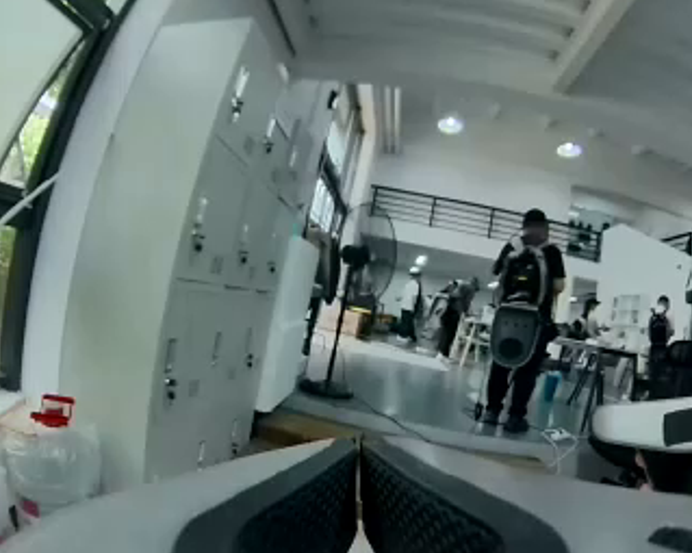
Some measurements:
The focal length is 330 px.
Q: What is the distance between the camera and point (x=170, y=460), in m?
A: Approximately 0.957 m
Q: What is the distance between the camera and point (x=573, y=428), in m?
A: Approximately 2.260 m
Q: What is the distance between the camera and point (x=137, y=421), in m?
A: Approximately 0.836 m
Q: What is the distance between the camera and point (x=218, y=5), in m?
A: Approximately 1.273 m
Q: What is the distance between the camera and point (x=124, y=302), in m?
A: Approximately 0.878 m
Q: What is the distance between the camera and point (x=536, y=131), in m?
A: Approximately 5.566 m
